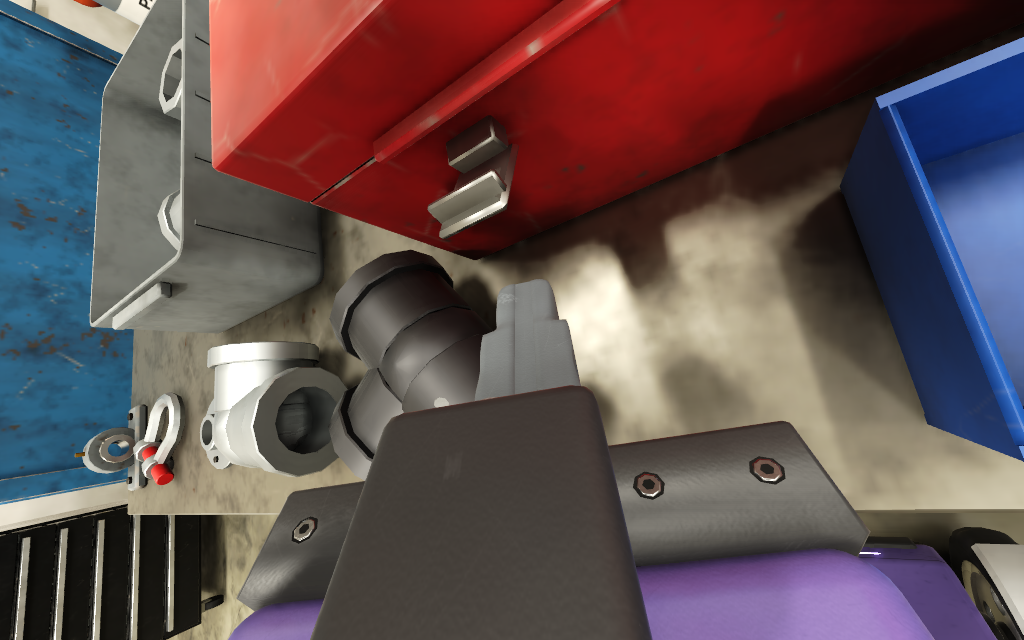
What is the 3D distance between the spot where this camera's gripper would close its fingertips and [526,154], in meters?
0.078

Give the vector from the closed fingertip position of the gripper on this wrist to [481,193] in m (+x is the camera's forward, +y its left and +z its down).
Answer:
(-0.015, 0.018, -0.042)

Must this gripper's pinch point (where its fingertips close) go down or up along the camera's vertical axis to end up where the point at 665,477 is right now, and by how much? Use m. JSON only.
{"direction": "down", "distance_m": 0.028}

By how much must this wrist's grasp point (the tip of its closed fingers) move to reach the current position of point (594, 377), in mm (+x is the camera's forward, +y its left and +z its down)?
(86, -43, 38)

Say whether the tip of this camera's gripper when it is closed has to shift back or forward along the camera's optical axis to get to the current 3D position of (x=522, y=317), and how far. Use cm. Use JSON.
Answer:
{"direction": "back", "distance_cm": 2.8}

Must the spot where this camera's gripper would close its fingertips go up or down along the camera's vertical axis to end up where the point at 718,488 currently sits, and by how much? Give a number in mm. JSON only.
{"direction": "down", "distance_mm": 29}

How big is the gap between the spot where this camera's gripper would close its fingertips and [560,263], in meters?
0.113

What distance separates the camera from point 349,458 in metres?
0.230

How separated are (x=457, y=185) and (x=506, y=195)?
38 mm

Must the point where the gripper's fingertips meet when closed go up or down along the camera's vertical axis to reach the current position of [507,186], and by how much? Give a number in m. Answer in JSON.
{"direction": "up", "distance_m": 0.045}

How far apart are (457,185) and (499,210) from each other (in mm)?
40

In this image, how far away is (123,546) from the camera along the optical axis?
6.111 feet

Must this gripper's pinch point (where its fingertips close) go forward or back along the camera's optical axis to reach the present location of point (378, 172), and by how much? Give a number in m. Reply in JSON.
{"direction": "forward", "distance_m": 0.020}

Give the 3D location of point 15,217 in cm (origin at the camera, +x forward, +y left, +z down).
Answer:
(80.8, 100.4, -20.7)

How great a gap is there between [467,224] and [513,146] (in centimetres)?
4.1

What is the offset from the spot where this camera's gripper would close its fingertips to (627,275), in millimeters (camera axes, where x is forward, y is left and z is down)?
(80, -62, -23)

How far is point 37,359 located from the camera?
2.576 ft

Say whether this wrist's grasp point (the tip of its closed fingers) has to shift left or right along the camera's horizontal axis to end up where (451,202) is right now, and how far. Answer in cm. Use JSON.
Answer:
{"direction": "left", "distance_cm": 3.0}

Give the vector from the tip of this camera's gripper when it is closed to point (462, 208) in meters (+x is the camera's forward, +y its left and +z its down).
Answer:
(-0.009, 0.026, -0.038)

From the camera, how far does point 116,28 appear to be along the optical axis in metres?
3.512
